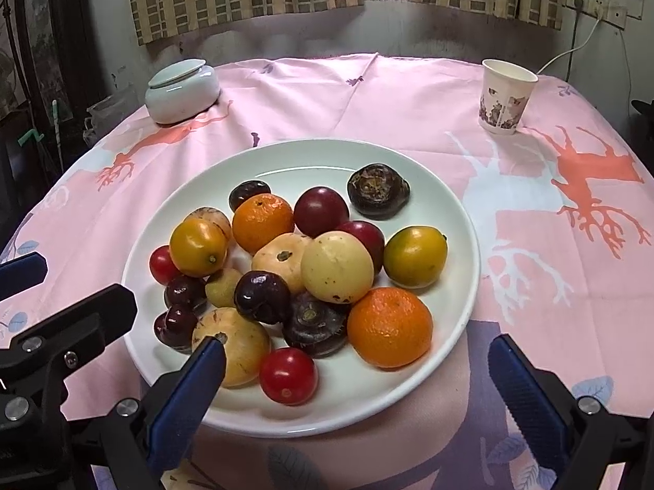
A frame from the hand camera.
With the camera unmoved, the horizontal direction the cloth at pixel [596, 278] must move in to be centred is left.
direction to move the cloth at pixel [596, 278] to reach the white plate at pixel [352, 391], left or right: left
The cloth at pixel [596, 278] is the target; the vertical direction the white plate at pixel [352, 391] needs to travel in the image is up.
